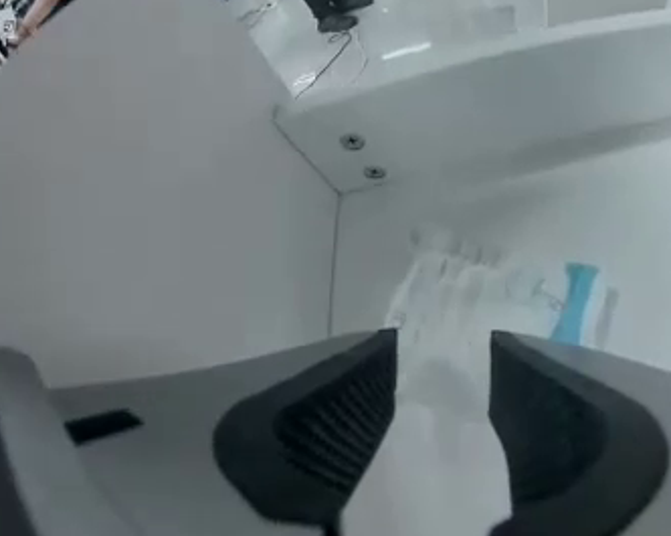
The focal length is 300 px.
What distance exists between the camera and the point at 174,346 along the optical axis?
0.400ft

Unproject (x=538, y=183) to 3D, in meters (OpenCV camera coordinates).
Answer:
(0.122, -0.048, 0.153)

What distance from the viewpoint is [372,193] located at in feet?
0.71

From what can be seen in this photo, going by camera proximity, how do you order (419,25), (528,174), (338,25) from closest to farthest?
(528,174), (419,25), (338,25)

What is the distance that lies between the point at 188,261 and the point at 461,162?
0.543ft

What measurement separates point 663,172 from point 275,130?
0.24 metres

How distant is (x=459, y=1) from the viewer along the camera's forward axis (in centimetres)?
118.9

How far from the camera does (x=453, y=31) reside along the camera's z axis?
3.677 ft

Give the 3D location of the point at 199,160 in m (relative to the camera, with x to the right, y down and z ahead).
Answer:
(-0.062, -0.043, 0.133)

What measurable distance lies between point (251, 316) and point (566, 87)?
204 millimetres

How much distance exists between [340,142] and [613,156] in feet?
0.58

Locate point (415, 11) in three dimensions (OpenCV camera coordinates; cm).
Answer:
(36.6, -146.2, 132.4)

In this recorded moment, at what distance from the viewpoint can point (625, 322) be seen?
0.379 ft

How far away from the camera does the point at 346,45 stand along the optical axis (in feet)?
4.81

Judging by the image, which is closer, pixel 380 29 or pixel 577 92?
pixel 577 92

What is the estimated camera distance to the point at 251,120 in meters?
0.16

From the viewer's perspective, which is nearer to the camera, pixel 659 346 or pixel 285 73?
pixel 659 346

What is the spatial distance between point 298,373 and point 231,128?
120 mm

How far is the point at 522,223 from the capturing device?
0.15 m

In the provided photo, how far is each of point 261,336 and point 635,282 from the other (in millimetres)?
196

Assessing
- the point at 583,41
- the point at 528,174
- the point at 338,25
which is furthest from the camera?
the point at 338,25

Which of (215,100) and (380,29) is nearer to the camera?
(215,100)

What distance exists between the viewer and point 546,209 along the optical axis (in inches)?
5.83
